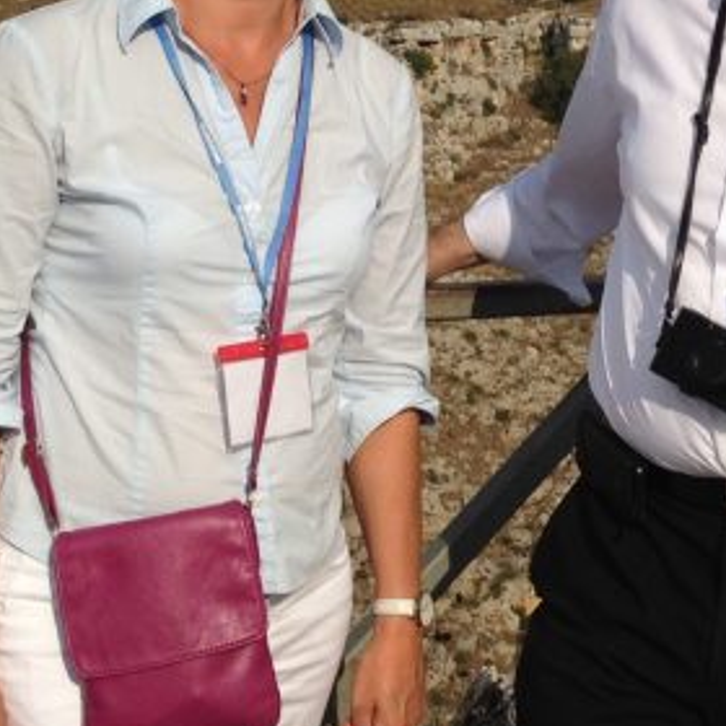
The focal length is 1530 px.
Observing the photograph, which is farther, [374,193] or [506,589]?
[506,589]

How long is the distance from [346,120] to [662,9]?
469 millimetres

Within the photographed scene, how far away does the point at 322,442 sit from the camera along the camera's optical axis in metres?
1.94

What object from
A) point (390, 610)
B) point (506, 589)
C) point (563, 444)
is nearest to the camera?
point (390, 610)

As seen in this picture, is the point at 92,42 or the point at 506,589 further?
the point at 506,589

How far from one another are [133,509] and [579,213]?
911 millimetres

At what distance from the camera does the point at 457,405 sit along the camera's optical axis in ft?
63.2

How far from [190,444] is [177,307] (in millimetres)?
163

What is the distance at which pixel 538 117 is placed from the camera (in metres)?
26.9

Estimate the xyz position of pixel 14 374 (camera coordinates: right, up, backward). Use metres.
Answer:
(-0.39, -0.01, -1.79)

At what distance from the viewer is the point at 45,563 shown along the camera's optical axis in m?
1.79

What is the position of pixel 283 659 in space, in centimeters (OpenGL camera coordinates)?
(-9, -36, -195)

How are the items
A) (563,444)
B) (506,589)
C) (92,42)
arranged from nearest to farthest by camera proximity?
(92,42), (563,444), (506,589)

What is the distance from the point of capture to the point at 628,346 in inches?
77.7

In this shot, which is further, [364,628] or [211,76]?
[364,628]

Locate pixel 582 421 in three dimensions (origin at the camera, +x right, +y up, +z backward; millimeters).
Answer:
(305, -82, -2136)

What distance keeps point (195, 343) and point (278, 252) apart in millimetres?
143

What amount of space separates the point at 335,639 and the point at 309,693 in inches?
2.9

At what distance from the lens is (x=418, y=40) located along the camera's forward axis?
27.0m

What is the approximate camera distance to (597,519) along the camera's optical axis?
203 centimetres

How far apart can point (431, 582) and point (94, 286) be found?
0.94 metres

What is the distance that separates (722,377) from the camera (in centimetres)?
183

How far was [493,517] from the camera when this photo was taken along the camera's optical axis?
8.21ft
